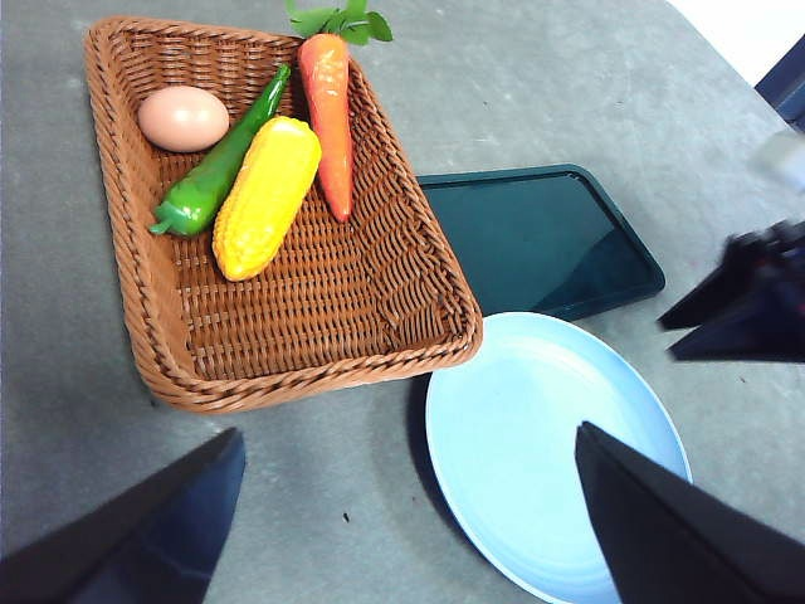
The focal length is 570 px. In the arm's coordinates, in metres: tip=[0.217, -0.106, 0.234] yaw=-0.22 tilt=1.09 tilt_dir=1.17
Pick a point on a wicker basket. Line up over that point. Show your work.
Wicker basket: at (313, 316)
Spot straight below the gripper: below the picture
Error right in the picture ~ -0.003 m
Error up in the picture ~ 0.181 m
Picture right, in the arm's axes = (cos(yaw), sin(yaw)) = (cos(-0.22), sin(-0.22)) = (0.976, -0.218)
Picture up, in the arm's axes = (-sin(yaw), cos(yaw)) = (0.218, 0.976)
Move = error right * picture right + error up * picture up = -0.003 * (0.976, -0.218) + 0.181 * (0.218, 0.976) = (0.037, 0.177) m
Target = tip + move = (0.217, -0.106) + (0.037, 0.177) = (0.254, 0.071) m
Distance to move = sqrt(0.037**2 + 0.177**2) = 0.181 m
Already lined up (within 0.02 m)? 0.181 >= 0.02, so no
